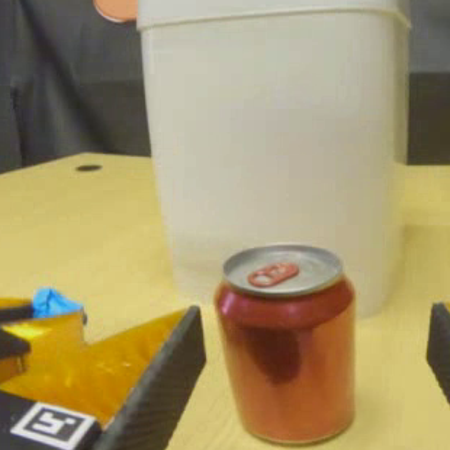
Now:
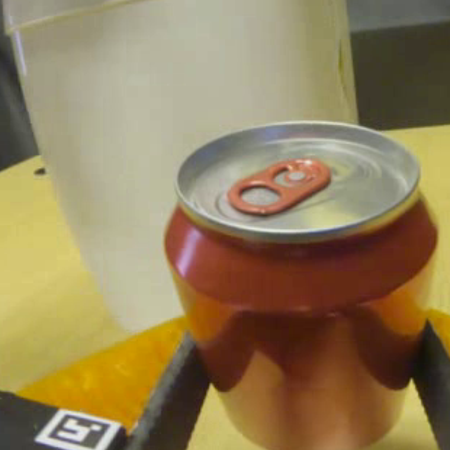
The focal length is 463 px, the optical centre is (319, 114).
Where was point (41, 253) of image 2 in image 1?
[88, 238]
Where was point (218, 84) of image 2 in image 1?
[319, 92]
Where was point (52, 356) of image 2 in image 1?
[109, 321]
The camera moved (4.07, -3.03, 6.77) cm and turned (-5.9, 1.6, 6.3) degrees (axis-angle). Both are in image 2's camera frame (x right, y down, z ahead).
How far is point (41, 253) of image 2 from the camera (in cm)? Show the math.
Same point in image 1: (88, 238)
Lens distortion: too large to triangulate
Depth by eye ≈ 44.7 cm
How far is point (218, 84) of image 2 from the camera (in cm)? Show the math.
Same point in image 1: (319, 92)
Lens distortion: too large to triangulate
Depth by eye ≈ 23.9 cm
